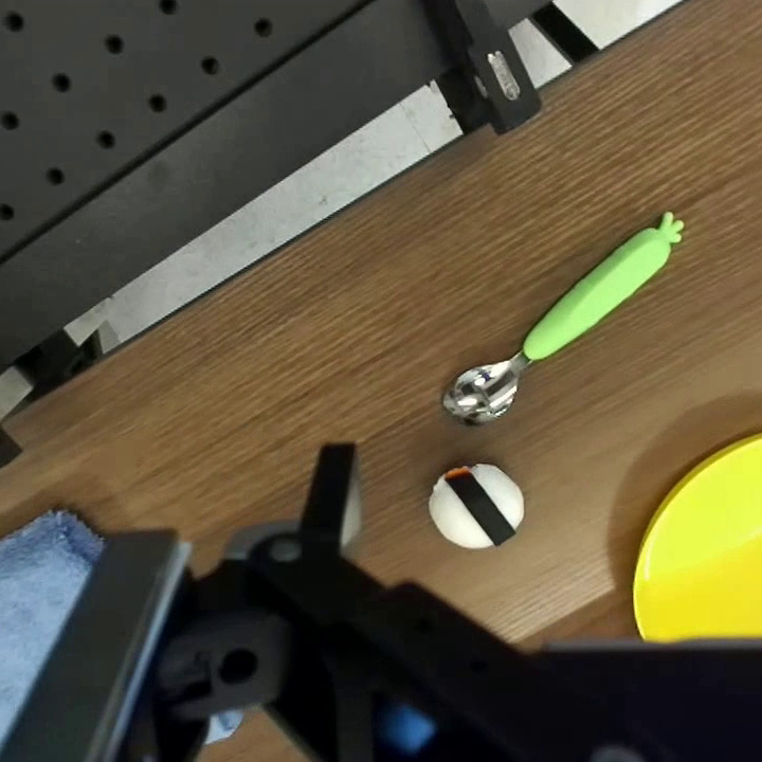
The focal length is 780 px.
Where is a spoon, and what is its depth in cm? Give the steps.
Location: (477, 398)
Edges: (454, 416), (681, 234)
Span in the image = √((681 - 454)² + (416 - 234)²) = 291 px
True span ≈ 14.8 cm
Depth = focal length · true span / span in the image = 780 · 14.8 / 291 = 39.7 cm
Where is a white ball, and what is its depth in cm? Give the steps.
Location: (477, 495)
Edges: (431, 515), (523, 499)
Span in the image = √((523 - 431)² + (515 - 499)²) = 93 px
True span ≈ 5.1 cm
Depth = focal length · true span / span in the image = 780 · 5.1 / 93 = 42.8 cm
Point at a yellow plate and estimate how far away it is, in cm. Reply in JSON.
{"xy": [727, 585], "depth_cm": 46.2}
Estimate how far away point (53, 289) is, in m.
0.359
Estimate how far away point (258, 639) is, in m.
0.112
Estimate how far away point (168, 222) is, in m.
0.354
